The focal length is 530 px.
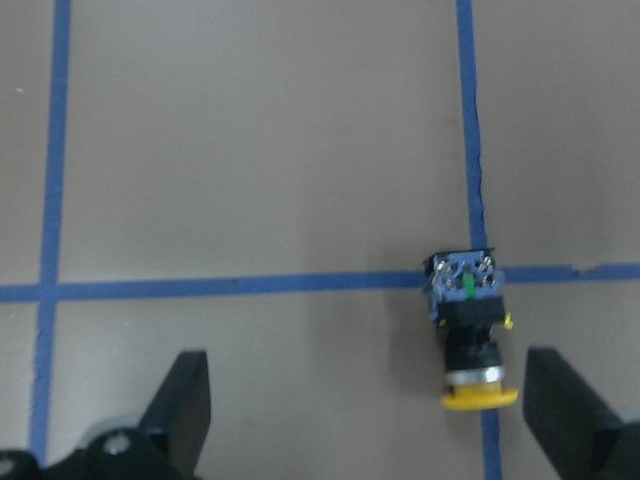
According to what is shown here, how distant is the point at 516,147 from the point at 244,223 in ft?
0.54

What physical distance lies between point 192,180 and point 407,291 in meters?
0.14

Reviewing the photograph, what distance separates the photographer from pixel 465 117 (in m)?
0.31

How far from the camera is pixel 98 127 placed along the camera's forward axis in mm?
300

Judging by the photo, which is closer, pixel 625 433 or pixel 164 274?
pixel 625 433

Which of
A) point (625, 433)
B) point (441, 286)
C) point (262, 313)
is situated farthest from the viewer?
point (262, 313)

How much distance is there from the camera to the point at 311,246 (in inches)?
11.63

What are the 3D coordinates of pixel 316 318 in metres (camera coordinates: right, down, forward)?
(-0.002, 0.043, 0.289)

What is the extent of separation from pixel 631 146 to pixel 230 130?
23.9 cm

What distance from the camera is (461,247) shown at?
11.78 inches

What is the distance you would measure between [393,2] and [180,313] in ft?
0.73

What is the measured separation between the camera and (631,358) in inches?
11.54

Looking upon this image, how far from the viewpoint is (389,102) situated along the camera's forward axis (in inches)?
12.18

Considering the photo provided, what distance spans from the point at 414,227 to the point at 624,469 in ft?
0.70

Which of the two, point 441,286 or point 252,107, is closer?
point 441,286

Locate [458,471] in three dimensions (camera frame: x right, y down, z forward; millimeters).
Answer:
(74, 124, 280)

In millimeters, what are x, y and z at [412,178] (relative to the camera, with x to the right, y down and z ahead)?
(53, -36, 303)

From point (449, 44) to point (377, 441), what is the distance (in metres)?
0.23

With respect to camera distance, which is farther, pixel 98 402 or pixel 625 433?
pixel 98 402

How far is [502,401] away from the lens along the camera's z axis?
0.26 meters

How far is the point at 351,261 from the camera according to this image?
29.5 centimetres

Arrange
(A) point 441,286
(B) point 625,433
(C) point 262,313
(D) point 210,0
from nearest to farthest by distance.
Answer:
(B) point 625,433, (A) point 441,286, (C) point 262,313, (D) point 210,0

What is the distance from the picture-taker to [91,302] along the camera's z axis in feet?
0.94
